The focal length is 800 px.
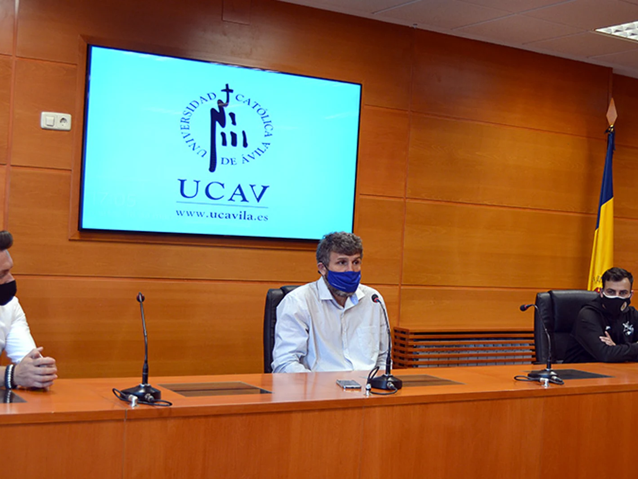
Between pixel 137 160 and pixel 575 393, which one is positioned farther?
pixel 137 160

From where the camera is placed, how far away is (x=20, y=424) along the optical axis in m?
2.00

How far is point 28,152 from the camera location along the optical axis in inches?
165

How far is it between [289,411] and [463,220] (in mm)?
3481

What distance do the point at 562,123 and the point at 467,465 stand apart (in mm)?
3911

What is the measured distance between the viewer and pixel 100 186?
14.3 ft

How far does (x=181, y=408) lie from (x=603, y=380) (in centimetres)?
186

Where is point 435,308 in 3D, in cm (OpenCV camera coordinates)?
(80, 47, 554)

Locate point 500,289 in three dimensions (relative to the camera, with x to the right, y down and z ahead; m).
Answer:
(1.31, 0.36, 5.82)

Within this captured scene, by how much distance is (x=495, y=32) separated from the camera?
17.8 feet

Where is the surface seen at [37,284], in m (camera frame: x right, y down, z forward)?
(-1.51, 0.24, 4.25)

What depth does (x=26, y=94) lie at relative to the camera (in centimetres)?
417

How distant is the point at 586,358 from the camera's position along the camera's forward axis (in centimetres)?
422

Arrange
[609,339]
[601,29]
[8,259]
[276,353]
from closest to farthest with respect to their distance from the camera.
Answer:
[8,259] → [276,353] → [609,339] → [601,29]

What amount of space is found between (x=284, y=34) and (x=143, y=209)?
1385 mm

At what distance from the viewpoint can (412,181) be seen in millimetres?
5382

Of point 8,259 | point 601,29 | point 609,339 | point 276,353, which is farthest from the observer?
point 601,29

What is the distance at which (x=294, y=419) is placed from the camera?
239 centimetres

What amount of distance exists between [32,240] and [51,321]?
0.45 metres

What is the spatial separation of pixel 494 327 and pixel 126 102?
296cm

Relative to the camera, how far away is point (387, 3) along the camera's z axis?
483 cm

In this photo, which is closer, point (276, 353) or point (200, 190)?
point (276, 353)

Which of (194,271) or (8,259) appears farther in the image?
(194,271)
